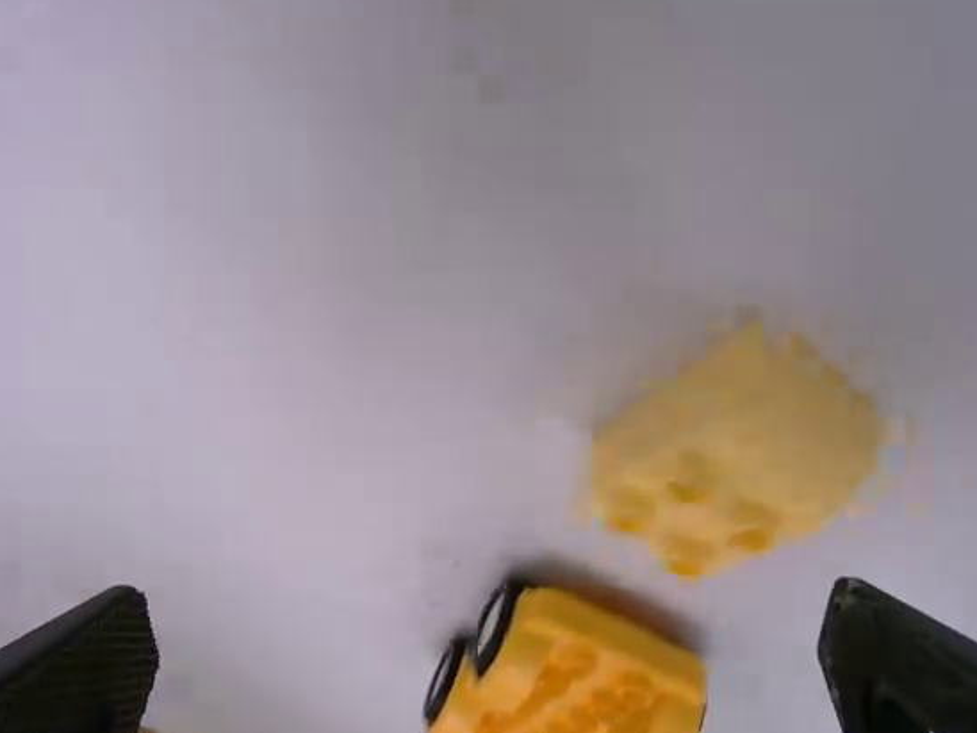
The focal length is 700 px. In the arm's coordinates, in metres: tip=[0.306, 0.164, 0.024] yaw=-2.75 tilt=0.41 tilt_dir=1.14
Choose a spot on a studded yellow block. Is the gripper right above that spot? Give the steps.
Studded yellow block: pixel (737, 450)
Where the gripper would land: (576, 354)
Offset right in the image ≈ 0.031 m
Offset up in the image ≈ -0.003 m
Image right, in the arm's axes = (cos(yaw), sin(yaw)) = (cos(-2.75), sin(-2.75)) = (-0.924, -0.382)
Image up, in the arm's axes = (-sin(yaw), cos(yaw)) = (0.382, -0.924)
Move = offset right × image right + offset up × image up = 0.031 × (-0.924, -0.382) + (-0.003) × (0.382, -0.924) = (-0.030, -0.009) m
New position = tip + move = (0.306, 0.164) + (-0.030, -0.009) = (0.276, 0.155) m
Distance to move = √((-0.030)² + (-0.009)²) = 0.031 m
Lined up (within 0.02 m)? 0.031 ≥ 0.02, so no
